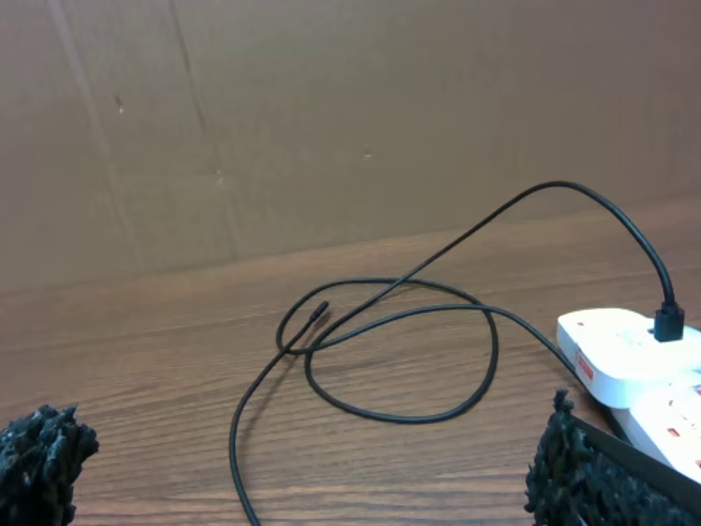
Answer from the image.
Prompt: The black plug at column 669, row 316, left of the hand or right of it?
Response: right

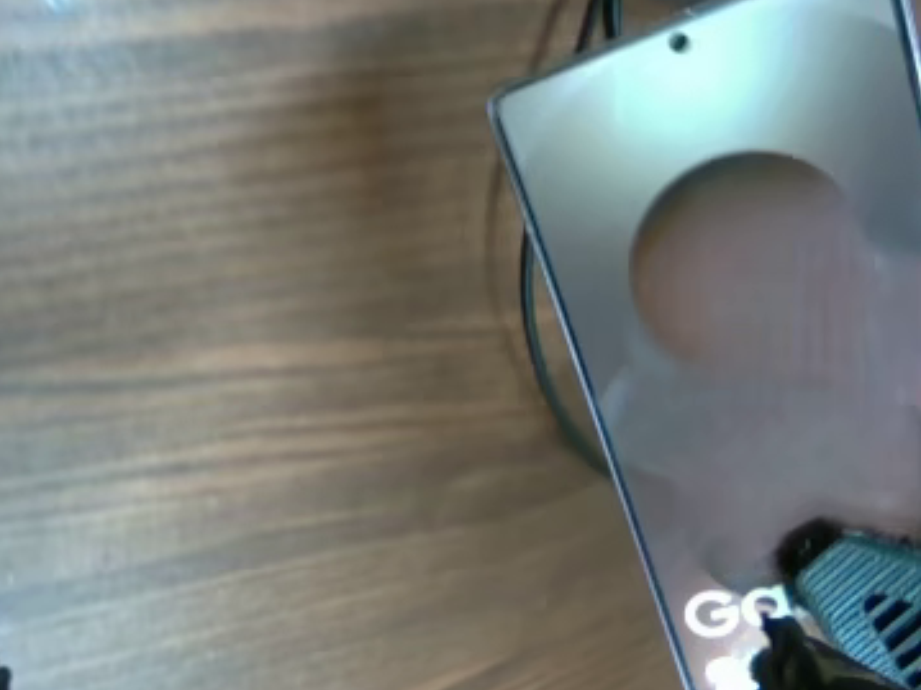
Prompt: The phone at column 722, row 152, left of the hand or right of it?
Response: right

